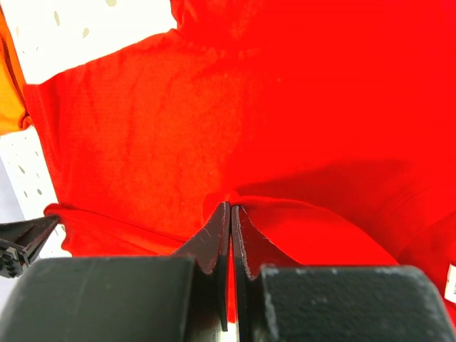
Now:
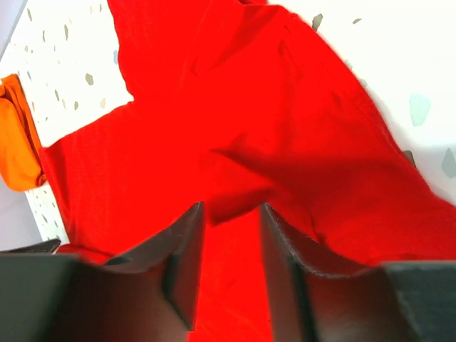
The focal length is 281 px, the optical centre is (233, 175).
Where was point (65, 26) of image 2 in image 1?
out of view
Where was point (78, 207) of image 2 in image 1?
[75, 156]
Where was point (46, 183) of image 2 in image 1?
[31, 127]
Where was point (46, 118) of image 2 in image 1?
[37, 48]
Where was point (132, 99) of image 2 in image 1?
[176, 26]
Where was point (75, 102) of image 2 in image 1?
[85, 28]
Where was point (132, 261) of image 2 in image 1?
on the gripper
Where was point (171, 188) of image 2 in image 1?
[215, 133]
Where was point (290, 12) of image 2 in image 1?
out of view
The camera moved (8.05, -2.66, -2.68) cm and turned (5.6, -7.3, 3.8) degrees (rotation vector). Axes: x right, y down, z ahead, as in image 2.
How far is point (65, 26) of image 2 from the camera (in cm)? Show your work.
Match in image 1: out of view, so can't triangulate
Estimated depth ≈ 35.0 cm
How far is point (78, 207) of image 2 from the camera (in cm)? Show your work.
Match in image 1: (75, 156)
Lens distortion: small
With the camera's turn undone = (75, 156) rotated by (-5.6, 7.3, -3.8) degrees = (119, 193)
Disparity in x = 119 - 78 = 41 px
Pixels from centre = 119 - 233 = -114 px
Depth = (focal length × move right - pixels from centre × move ahead) / disparity = (281 × 8.05 - (-114) × (-2.68)) / 41 = (2262.05 - 305.52) / 41 = 1956.53 / 41 = 47.7 cm
